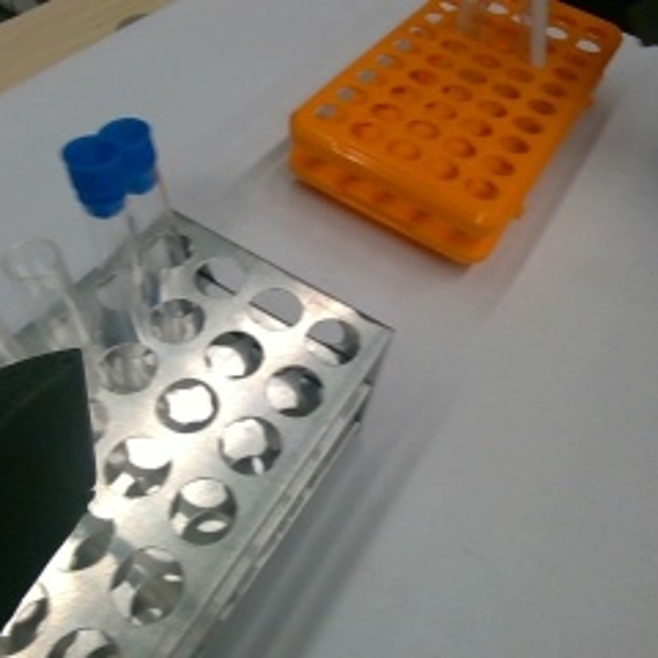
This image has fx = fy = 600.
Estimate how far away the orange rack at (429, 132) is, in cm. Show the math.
Physical size ~ 12.2 cm
Edges: (374, 49), (547, 160)
Size in pixels = sqrt((547 - 374)**2 + (160 - 49)**2) = 206 px
Depth = focal length * physical size / size in pixels = 600 * 12.2 / 206 = 35.5 cm
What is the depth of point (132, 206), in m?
0.20
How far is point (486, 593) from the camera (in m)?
0.23
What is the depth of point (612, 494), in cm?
26.3
